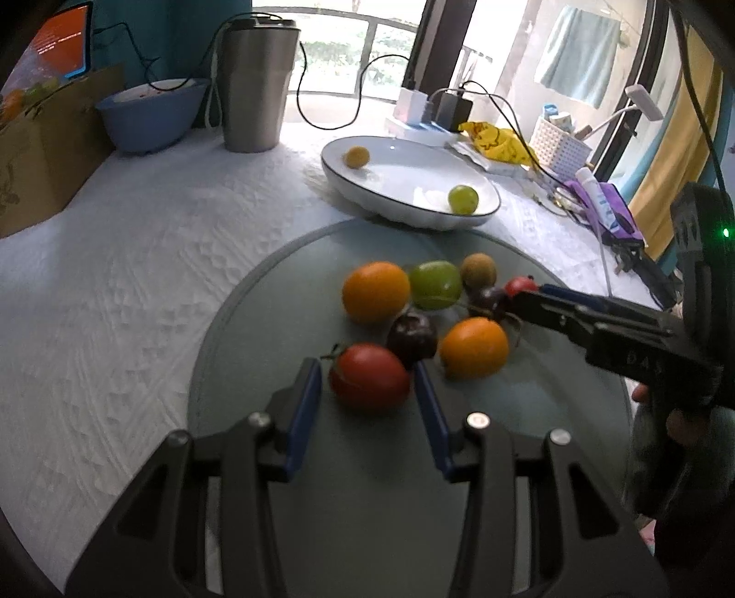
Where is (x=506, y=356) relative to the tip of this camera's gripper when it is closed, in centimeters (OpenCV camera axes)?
(7.3, -0.4, 0.0)

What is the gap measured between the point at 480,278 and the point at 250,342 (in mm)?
145

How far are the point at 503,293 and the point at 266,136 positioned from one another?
291mm

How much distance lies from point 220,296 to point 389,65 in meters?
2.143

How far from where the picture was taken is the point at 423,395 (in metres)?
0.098

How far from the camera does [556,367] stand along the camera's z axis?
0.160m

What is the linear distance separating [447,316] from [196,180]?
9.90 inches

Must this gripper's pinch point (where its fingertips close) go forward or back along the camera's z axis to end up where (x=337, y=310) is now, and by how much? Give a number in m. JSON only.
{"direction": "forward", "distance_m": 0.027}

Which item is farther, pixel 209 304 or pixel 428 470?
pixel 209 304

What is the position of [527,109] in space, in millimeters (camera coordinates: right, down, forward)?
(1156, -1339, 1429)

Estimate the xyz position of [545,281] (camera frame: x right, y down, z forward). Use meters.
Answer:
(0.166, -0.014, 0.221)

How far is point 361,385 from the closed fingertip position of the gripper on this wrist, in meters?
0.024

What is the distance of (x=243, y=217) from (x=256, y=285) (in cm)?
7.5

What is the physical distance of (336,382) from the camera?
0.364ft

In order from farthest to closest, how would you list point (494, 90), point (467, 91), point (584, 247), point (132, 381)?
1. point (494, 90)
2. point (467, 91)
3. point (584, 247)
4. point (132, 381)

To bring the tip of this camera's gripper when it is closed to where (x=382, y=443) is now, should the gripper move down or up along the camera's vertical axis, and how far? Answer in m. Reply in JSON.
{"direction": "down", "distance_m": 0.031}

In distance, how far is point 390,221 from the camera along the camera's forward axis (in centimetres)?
22.5

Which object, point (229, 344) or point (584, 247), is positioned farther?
point (584, 247)

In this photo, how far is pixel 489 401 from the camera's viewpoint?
137mm

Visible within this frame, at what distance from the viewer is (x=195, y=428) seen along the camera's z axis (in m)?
0.099

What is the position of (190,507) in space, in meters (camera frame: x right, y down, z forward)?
(-0.045, 0.054, 0.046)

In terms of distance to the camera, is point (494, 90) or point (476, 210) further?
point (494, 90)

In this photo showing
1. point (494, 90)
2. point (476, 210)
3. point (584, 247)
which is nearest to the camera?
point (476, 210)

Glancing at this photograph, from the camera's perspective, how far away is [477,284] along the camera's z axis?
17.7 cm

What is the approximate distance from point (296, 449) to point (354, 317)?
79 millimetres

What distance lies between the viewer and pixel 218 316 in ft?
0.451

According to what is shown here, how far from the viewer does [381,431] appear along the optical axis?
0.118 m
